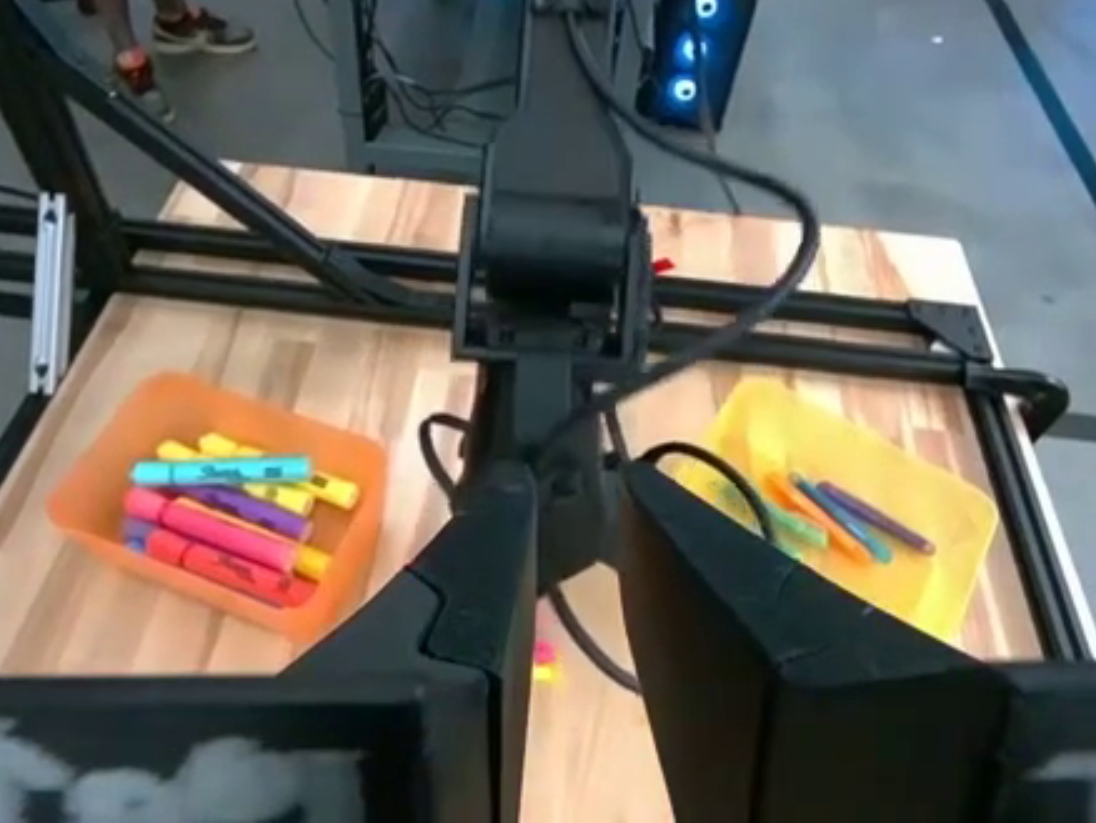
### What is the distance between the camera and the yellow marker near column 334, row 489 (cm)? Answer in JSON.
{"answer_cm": 56.5}

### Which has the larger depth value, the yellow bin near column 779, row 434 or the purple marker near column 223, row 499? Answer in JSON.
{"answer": "yellow bin"}

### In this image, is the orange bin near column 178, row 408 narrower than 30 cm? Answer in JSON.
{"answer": true}

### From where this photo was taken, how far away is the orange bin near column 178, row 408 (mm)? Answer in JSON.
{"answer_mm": 584}

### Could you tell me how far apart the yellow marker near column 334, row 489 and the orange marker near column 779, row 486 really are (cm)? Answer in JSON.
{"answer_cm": 32.5}

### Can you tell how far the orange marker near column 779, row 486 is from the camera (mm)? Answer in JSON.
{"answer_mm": 604}

